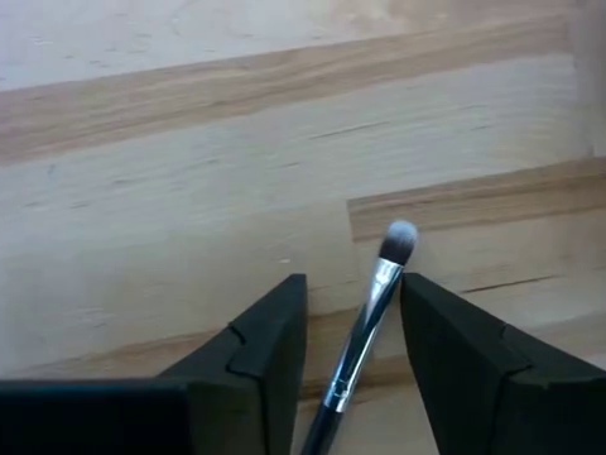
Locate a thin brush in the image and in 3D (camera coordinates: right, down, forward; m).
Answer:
[366,315], at (0.017, 0.024, 0.111)

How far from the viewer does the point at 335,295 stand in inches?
4.42

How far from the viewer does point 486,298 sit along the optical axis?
0.112 m

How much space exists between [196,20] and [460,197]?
9.0 cm

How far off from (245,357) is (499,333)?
0.044 m

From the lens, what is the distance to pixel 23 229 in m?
0.113

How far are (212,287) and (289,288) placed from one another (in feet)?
0.091

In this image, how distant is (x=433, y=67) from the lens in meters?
0.116

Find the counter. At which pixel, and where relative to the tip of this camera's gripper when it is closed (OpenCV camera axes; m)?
(111,164), offset (-0.068, -0.035, 0.006)

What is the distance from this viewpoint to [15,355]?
0.365ft

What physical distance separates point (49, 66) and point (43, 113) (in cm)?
1.3

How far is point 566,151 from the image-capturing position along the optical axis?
0.376 feet

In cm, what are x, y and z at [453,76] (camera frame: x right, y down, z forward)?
(4.4, -4.4, 11.6)

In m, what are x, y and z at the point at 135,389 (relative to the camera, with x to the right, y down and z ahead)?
(-0.014, 0.013, 0.035)

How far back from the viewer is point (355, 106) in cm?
11.5

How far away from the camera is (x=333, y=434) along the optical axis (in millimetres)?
109
